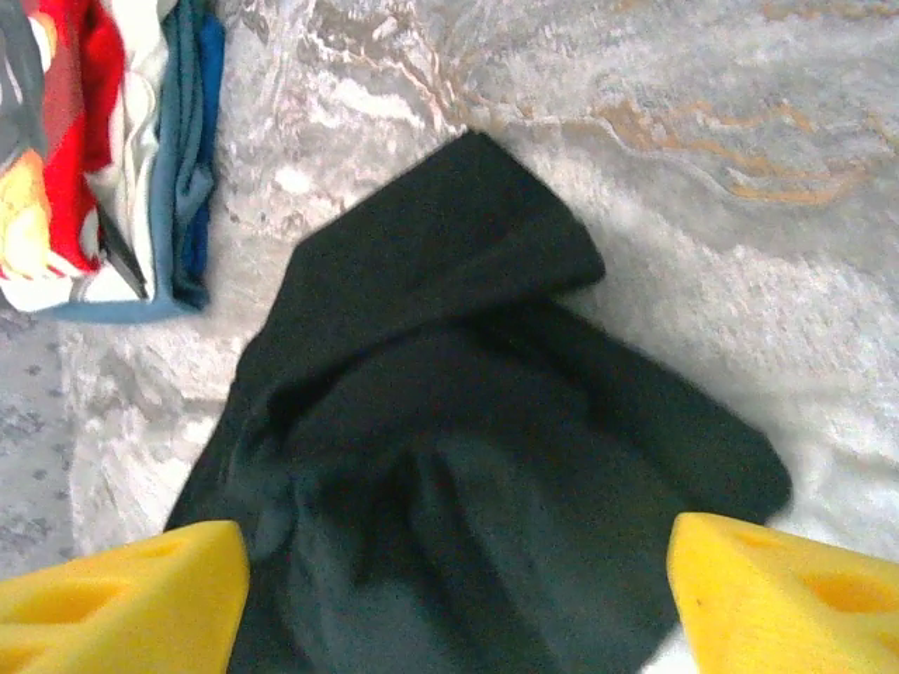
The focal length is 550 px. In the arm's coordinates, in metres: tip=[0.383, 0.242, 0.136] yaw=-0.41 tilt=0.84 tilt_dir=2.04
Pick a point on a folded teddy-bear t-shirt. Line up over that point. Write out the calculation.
Folded teddy-bear t-shirt: at (49, 141)
Spot straight below the gripper: (630, 475)
Error right in the image ~ -0.311 m
Error up in the image ~ 0.164 m
Image right, in the arm's axes = (cos(yaw), sin(yaw)) = (cos(-0.41), sin(-0.41)) = (0.917, -0.399)
Image up, in the arm's axes = (-sin(yaw), cos(yaw)) = (0.399, 0.917)
Move = error right * image right + error up * image up = -0.311 * (0.917, -0.399) + 0.164 * (0.399, 0.917) = (-0.220, 0.274) m
Target = tip + move = (0.383, 0.242) + (-0.220, 0.274) = (0.163, 0.516) m
Distance to move = sqrt((-0.220)**2 + 0.274**2) = 0.351 m
Already lined up (within 0.02 m)? 0.351 >= 0.02, so no
